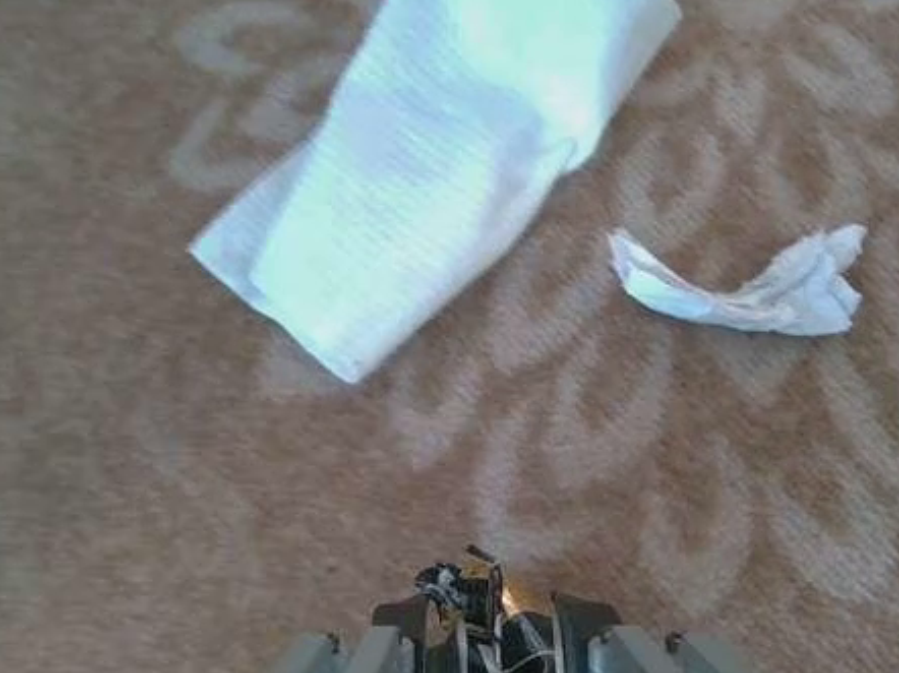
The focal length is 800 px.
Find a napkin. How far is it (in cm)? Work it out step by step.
Location: (432, 149)
Edge pixels: (346, 68), (538, 208)
Apparent size = sqrt((538 - 346)^2 + (208 - 68)^2) = 238 px
True size: about 8.3 cm
Depth = focal length * true size / apparent size = 800 * 8.3 / 238 = 27.9 cm
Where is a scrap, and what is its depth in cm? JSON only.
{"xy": [796, 306], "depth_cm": 25.0}
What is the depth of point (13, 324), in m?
0.293
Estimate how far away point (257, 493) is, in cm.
26.7
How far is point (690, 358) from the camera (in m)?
0.261
